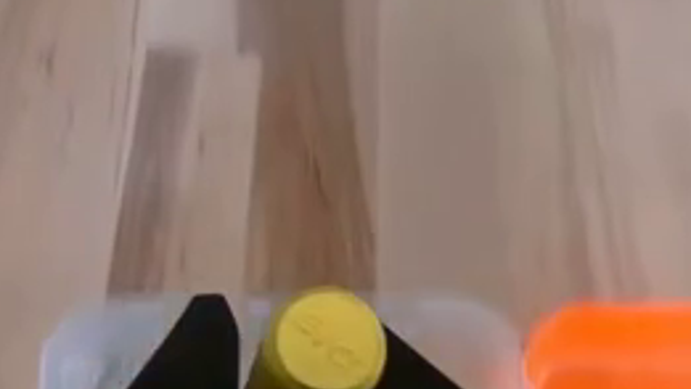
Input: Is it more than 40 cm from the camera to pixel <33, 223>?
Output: no
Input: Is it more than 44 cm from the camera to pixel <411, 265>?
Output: no
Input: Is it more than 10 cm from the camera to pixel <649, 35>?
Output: yes
